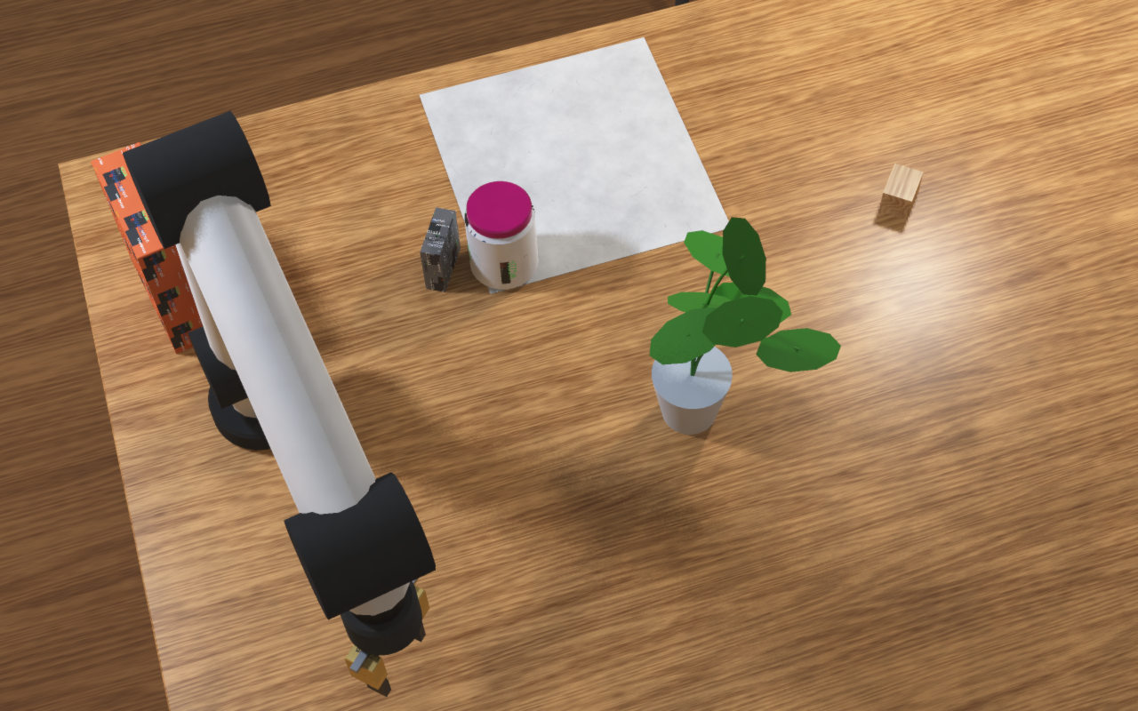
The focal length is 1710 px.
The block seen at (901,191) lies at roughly 2.21 metres from the camera.
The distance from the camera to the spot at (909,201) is 2.20 metres.
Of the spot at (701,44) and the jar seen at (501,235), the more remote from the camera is the spot at (701,44).
